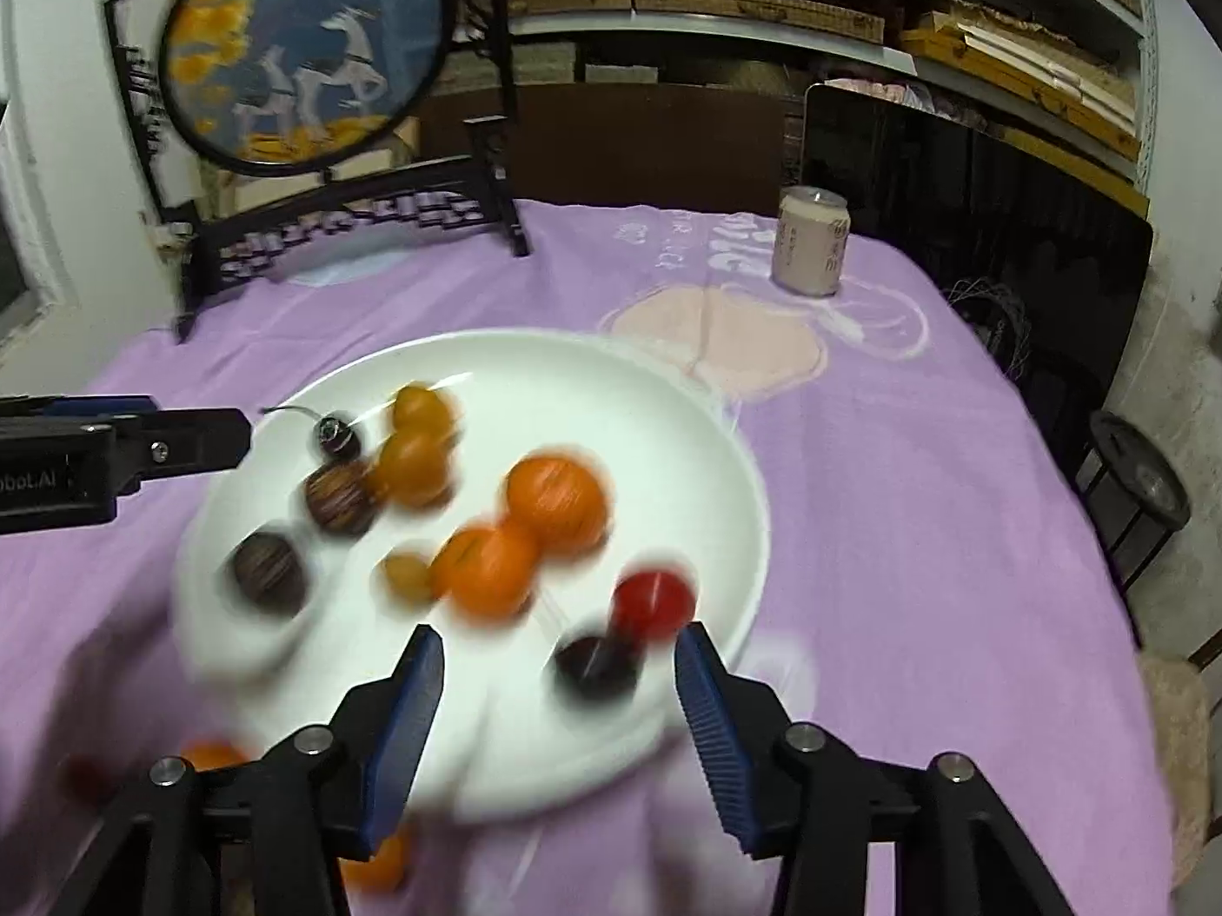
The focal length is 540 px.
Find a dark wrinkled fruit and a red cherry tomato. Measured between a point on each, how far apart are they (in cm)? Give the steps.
Dark wrinkled fruit: at (268, 570), depth ≈ 19.6 cm
Red cherry tomato: at (654, 601), depth ≈ 17.6 cm
Offset across the image ≈ 15.3 cm
Depth offset = 19.6 − 17.6 = 2.0 cm
Distance = √(offset across the image² + depth offset²) = √(15.3² + 2.0²) = 15.4 cm
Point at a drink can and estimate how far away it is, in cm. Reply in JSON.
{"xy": [813, 217], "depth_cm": 35.8}
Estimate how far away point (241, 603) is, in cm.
19.7
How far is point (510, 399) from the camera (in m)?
0.293
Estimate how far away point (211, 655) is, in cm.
16.6
